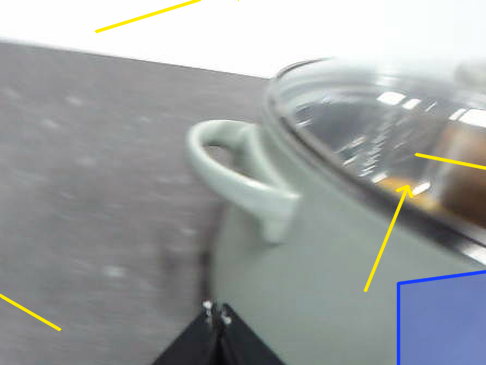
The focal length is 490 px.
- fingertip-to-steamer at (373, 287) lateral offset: Right: 5.7 cm.
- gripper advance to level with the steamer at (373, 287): 4.7 cm.
